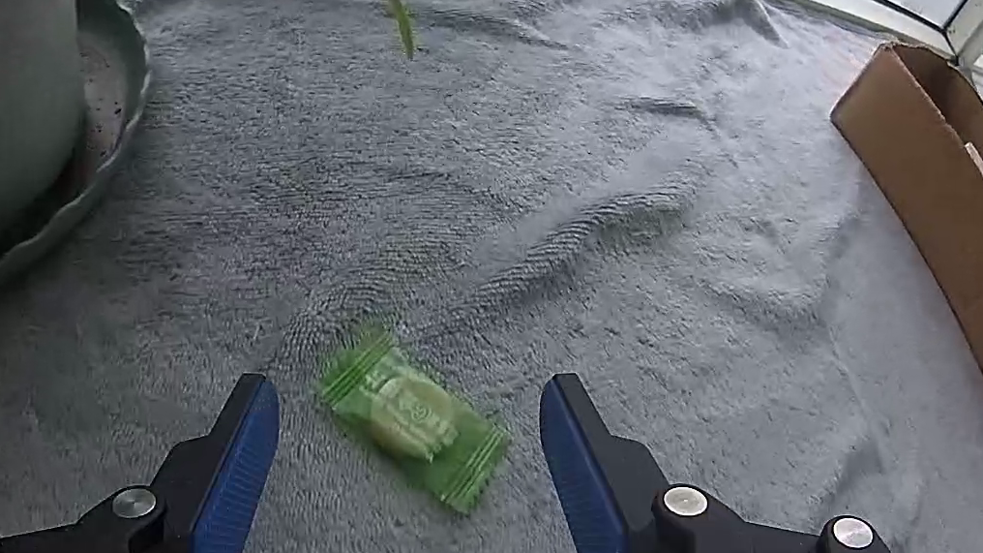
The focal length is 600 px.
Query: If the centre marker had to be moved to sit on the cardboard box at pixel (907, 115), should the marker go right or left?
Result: Right
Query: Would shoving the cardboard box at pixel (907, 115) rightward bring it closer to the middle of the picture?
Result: No
